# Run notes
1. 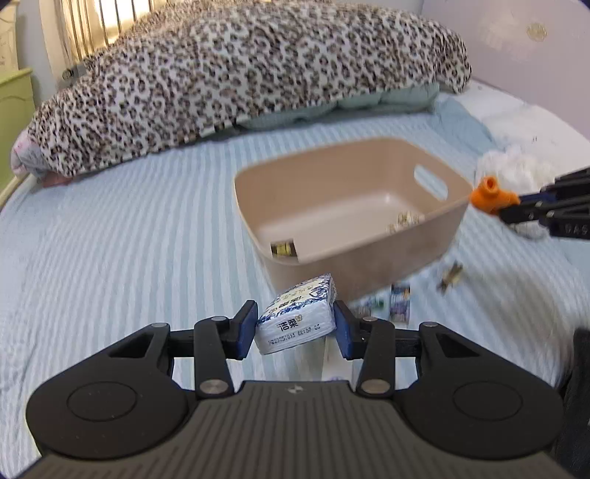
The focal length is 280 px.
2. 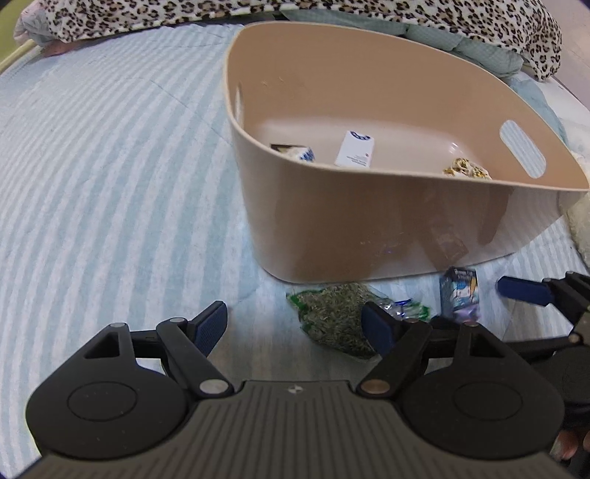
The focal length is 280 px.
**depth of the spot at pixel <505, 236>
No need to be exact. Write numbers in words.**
One hundred fifty-three millimetres

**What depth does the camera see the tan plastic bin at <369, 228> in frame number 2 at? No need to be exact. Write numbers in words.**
One hundred seventeen millimetres

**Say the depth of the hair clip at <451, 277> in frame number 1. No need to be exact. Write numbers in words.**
Three hundred forty-four millimetres

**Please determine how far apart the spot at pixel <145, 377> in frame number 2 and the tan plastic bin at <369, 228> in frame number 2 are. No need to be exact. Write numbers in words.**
One hundred one millimetres

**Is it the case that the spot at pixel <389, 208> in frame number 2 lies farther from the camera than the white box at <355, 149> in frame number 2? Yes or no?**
No

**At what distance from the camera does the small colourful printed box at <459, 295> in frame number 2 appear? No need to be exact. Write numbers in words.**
One hundred sixty-four millimetres

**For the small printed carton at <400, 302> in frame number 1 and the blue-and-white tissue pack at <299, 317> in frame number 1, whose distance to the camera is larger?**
The small printed carton

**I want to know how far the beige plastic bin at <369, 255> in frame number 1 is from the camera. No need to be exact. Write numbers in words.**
Two hundred sixty-nine millimetres

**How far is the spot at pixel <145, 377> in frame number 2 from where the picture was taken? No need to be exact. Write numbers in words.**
Fifty-seven millimetres

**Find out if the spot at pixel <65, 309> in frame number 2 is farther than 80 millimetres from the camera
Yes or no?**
Yes

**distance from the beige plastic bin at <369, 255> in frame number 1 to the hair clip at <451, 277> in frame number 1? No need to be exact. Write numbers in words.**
One hundred seventy millimetres

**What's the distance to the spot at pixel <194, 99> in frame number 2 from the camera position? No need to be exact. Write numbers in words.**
Two hundred seventy-six millimetres

